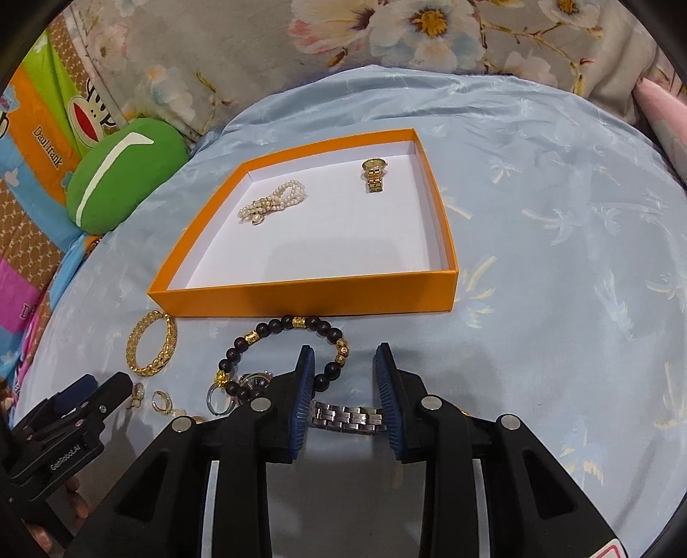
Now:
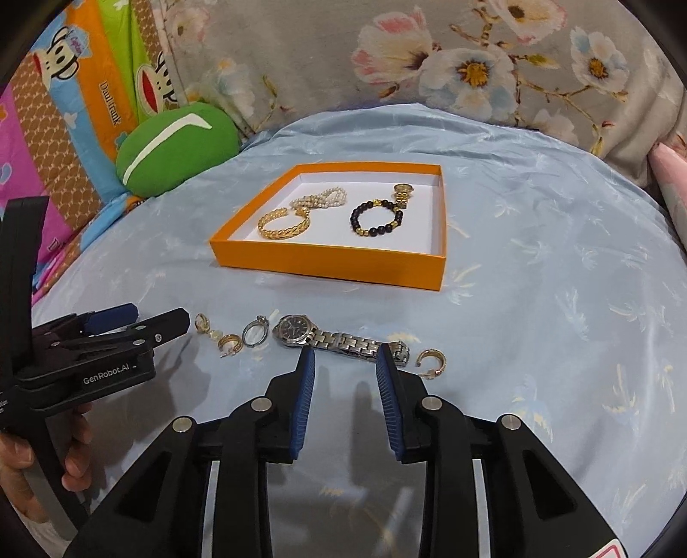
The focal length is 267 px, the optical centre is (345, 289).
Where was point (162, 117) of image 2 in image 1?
[103, 144]
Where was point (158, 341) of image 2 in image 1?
moved
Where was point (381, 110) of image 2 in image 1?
[332, 80]
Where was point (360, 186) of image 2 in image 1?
[321, 172]
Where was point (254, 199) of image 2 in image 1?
[196, 219]
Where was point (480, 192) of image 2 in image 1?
[467, 153]
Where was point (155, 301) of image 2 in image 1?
[117, 370]
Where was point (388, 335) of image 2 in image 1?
hidden
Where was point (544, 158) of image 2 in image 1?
[528, 103]
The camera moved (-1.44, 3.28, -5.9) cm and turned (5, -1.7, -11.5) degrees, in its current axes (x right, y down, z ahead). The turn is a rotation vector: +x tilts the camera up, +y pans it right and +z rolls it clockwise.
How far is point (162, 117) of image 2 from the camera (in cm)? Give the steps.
In image 1: (103, 144)
Lens distortion: too large to triangulate
Depth by eye: about 49.2 cm
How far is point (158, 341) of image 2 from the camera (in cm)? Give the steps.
In image 1: it moved, so can't triangulate
Depth by eye: about 13.3 cm
